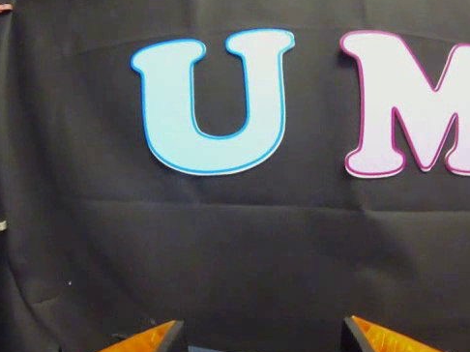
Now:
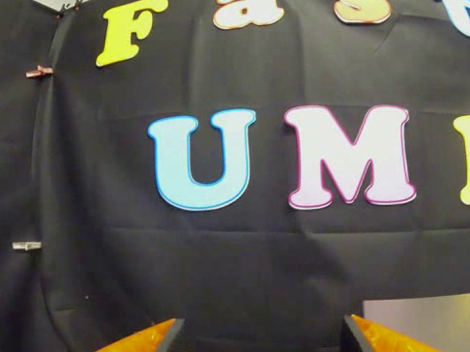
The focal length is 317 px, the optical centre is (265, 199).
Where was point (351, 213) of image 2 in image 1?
[425, 185]
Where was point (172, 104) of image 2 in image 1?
[168, 26]
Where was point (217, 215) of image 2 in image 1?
[236, 182]
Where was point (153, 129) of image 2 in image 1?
[139, 59]
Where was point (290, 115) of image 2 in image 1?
[349, 41]
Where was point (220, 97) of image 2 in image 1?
[239, 14]
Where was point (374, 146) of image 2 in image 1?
[459, 96]
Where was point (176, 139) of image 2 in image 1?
[173, 72]
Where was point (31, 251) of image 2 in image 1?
out of view
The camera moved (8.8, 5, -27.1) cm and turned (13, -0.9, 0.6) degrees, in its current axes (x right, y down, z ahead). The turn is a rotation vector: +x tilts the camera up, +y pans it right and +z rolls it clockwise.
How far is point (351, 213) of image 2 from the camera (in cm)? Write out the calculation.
Same point in image 1: (425, 185)
Lens distortion: too large to triangulate
Depth by eye ≈ 80.6 cm
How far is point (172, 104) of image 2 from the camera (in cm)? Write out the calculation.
Same point in image 1: (168, 26)
Lens distortion: too large to triangulate
Depth by eye ≈ 89.4 cm
